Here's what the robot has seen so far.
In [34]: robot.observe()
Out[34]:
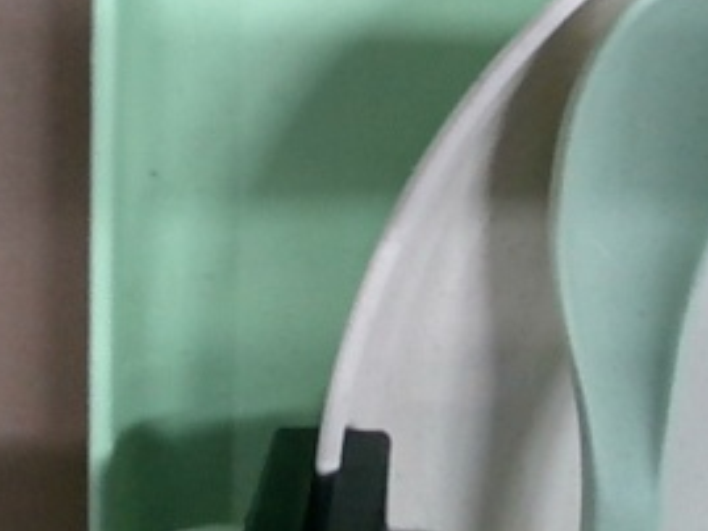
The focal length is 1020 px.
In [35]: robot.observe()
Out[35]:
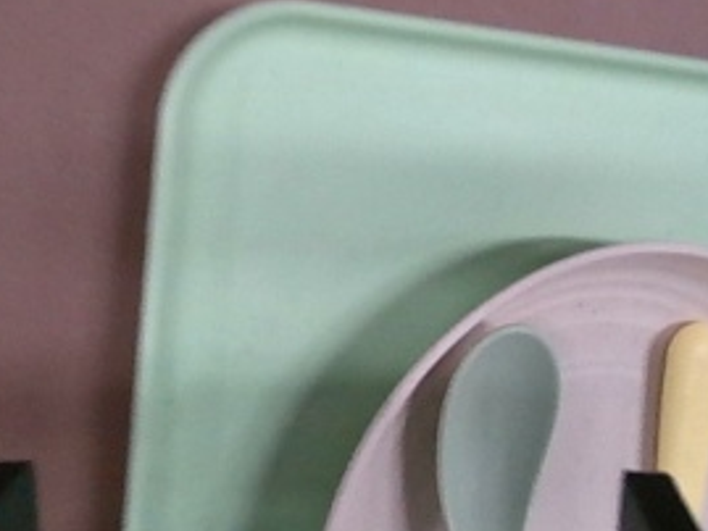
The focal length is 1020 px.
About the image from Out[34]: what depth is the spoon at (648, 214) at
16.6 centimeters.
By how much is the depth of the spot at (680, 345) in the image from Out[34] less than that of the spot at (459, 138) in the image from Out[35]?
10.0 centimeters.
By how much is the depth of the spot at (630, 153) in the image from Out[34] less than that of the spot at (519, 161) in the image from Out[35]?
14.0 centimeters.
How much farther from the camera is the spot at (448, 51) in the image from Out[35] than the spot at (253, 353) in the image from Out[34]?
11.5 centimeters.
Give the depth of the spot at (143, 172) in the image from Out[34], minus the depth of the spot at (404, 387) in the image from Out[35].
-10.9 centimeters.
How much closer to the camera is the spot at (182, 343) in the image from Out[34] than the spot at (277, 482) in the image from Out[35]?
11.4 centimeters.
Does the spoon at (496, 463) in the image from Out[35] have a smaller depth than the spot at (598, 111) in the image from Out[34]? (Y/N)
N.
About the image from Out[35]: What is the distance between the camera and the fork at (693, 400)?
31.0 centimeters.
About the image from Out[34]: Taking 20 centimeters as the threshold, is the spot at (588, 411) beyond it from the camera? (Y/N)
N.
